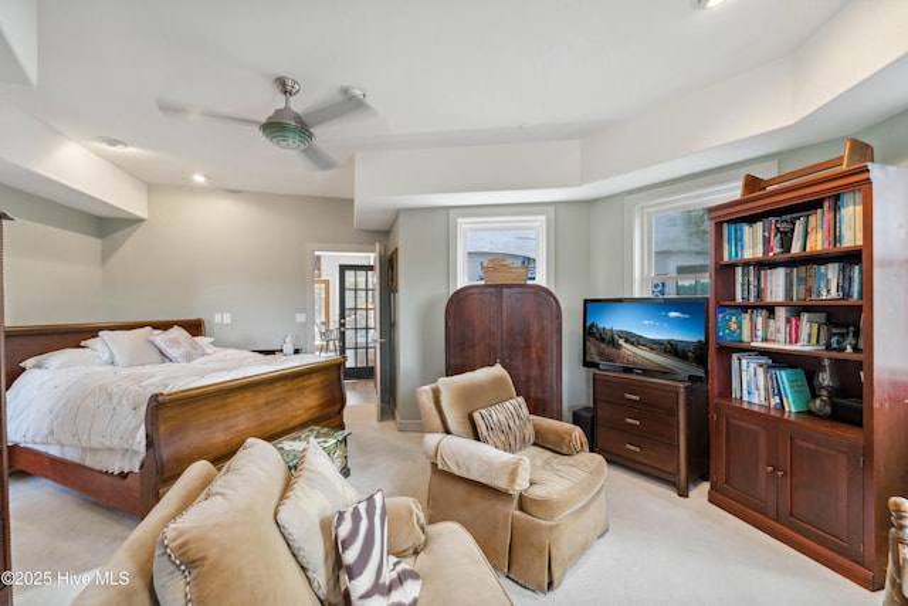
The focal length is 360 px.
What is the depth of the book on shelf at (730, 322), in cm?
250.4
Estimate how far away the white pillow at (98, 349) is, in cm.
337.5
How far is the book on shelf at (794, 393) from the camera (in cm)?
222.6
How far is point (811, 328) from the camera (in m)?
2.170
